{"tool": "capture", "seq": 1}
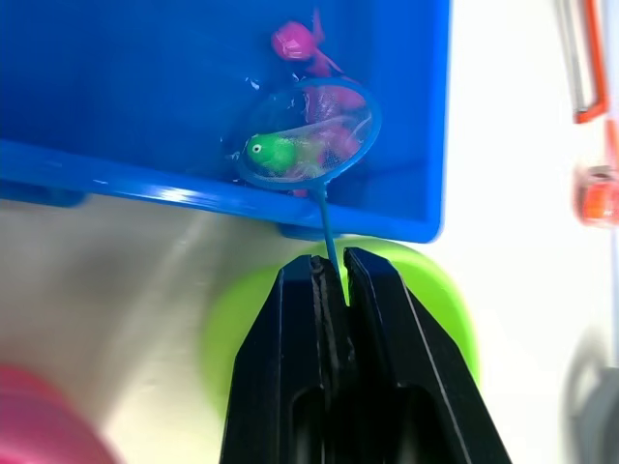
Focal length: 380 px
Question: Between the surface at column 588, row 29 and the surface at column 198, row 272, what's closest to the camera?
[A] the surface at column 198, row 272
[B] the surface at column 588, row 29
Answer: [A]

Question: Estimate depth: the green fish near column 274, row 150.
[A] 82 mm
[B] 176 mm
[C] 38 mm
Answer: [B]

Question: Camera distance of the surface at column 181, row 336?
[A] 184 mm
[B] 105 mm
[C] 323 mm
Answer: [A]

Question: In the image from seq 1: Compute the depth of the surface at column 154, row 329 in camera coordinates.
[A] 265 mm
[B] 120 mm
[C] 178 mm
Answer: [C]

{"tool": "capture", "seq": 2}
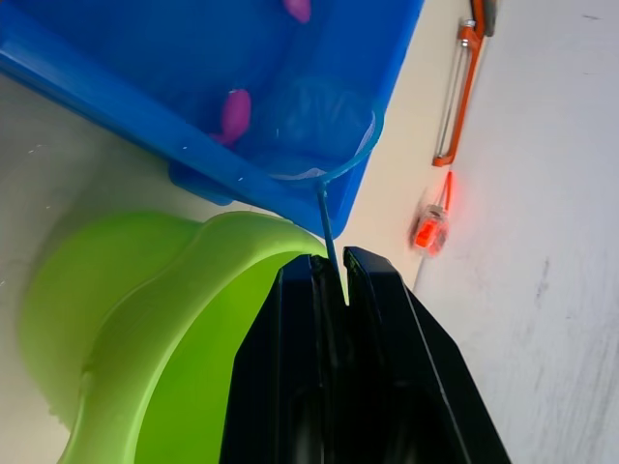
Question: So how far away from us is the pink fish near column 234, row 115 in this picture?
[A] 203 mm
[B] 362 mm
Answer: [A]

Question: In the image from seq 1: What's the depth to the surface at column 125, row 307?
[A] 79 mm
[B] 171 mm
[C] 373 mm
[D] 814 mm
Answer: [B]

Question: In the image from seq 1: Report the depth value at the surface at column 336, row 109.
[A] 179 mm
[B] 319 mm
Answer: [A]

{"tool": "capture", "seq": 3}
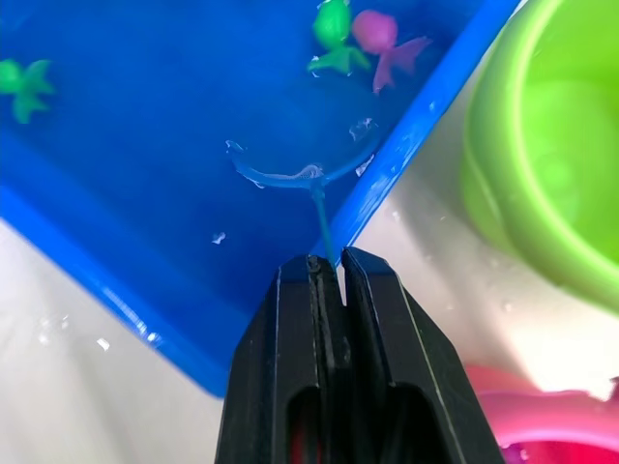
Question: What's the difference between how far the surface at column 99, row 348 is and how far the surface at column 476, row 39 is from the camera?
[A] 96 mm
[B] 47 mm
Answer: [A]

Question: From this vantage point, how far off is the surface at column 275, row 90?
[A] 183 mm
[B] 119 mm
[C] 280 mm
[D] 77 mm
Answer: [A]

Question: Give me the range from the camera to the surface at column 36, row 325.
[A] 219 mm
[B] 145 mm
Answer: [A]

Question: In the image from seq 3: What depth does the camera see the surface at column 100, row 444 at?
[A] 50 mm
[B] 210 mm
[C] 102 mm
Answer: [B]

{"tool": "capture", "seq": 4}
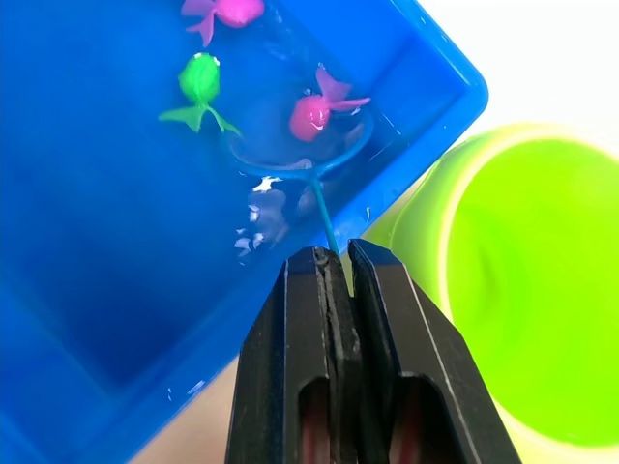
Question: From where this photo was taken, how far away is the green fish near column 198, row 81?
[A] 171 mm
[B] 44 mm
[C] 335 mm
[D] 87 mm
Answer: [A]

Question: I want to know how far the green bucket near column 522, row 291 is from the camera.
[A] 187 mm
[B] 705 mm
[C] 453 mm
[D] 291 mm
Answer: [A]

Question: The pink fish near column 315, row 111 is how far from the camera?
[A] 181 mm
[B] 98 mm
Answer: [A]

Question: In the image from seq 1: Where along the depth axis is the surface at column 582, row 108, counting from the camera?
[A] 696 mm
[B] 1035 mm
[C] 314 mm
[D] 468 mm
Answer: [D]

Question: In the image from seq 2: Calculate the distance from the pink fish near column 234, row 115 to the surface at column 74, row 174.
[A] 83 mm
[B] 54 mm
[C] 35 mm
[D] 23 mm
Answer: [A]

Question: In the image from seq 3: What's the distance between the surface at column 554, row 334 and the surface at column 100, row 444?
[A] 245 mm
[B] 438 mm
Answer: [A]

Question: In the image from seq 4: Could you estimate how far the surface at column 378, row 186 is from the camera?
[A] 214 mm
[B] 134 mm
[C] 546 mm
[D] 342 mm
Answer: [B]

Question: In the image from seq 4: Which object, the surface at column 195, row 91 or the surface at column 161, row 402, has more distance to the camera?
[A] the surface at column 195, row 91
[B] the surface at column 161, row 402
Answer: [A]

